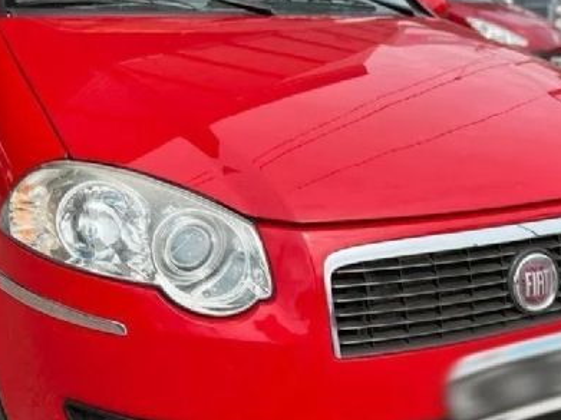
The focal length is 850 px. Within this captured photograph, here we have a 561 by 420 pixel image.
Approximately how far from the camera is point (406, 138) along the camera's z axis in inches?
68.4

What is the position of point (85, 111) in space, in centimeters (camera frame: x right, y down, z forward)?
(-39, -20, 170)

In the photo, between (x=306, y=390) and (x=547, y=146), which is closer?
(x=306, y=390)

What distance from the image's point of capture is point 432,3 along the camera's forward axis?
353cm

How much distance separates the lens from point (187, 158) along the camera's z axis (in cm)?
158

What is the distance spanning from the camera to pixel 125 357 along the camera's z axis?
4.86ft

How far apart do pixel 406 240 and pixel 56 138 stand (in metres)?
0.69

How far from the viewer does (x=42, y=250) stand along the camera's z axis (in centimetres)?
156

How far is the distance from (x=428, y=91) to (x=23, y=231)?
98cm

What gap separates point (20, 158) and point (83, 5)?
978mm

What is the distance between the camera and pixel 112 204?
154 centimetres

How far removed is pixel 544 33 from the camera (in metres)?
7.40

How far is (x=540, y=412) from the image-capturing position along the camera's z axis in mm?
1676

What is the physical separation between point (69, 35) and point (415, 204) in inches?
42.2

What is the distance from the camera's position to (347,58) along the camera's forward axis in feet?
7.10

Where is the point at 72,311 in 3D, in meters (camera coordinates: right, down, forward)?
(-0.37, 0.18, 1.51)

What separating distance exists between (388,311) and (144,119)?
23.9 inches

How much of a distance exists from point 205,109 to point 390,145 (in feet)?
1.27

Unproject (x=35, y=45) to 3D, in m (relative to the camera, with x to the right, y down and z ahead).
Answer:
(-0.59, -0.40, 2.03)

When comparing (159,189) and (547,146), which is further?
(547,146)
